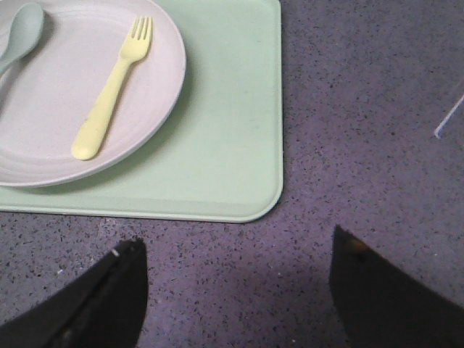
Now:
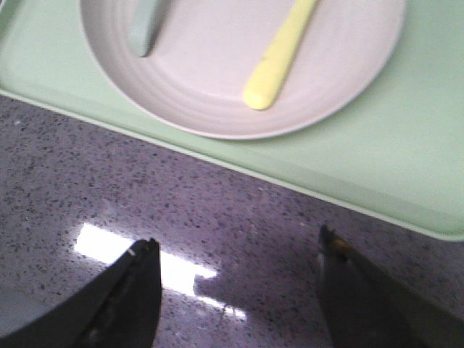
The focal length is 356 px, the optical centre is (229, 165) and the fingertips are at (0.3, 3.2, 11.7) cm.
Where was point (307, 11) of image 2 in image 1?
[120, 79]
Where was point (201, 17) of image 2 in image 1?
[33, 99]
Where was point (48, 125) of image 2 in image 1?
out of view
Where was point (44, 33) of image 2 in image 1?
out of view
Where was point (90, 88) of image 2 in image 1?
out of view
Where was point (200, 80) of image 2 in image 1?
[33, 148]
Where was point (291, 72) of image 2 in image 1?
[112, 127]
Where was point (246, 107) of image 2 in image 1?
[76, 160]
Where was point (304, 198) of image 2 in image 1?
[136, 223]
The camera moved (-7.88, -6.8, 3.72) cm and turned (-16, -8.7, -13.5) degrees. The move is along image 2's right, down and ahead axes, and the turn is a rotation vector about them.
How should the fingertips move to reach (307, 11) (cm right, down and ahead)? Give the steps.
In image 1: (120, 79)
Lens distortion: small
Corrected for the turn = (120, 79) rotated by (16, 8.7, 13.5) degrees = (204, -51)
Parallax in x = 204 - 307 = -103 px
Pixels from centre = 204 - 229 = -25 px
Depth = (focal length * move right - pixels from centre * move ahead) / parallax = (356 * (-7.88) - (-25) * 3.72) / (-103) = (-2805.28 - (-93)) / (-103) = -2712.28 / (-103) = 26.3 cm
Right of the camera = (x - centre x) * depth / focal length = (307 - 229) * 26.3 / 356 = 5.8 cm
Down from the camera = (y - centre y) * depth / focal length = (11 - 165) * 26.3 / 356 = -11.4 cm
From the fingertips = (right, down, depth) - fingertips = (5.8, -11.4, 26.3) - (0.3, 3.2, 11.7) = (5.5, -14.6, 14.6) cm
Between the fingers? no
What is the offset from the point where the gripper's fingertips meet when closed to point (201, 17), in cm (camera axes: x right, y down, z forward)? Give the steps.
In image 1: (33, 99)
Lens distortion: small
Corrected for the turn = (33, 99) rotated by (16, 8.7, 13.5) degrees = (114, -45)
Parallax in x = 114 - 201 = -87 px
Pixels from centre = 114 - 229 = -115 px
Depth = (focal length * move right - pixels from centre * move ahead) / parallax = (356 * (-7.88) - (-115) * 3.72) / (-87) = (-2805.28 - (-427.8)) / (-87) = -2377.48 / (-87) = 27.3 cm
Right of the camera = (x - centre x) * depth / focal length = (201 - 229) * 27.3 / 356 = -2.1 cm
Down from the camera = (y - centre y) * depth / focal length = (17 - 165) * 27.3 / 356 = -11.3 cm
From the fingertips = (right, down, depth) - fingertips = (-2.1, -11.3, 27.3) - (0.3, 3.2, 11.7) = (-2.4, -14.5, 15.6) cm
Between the fingers? no
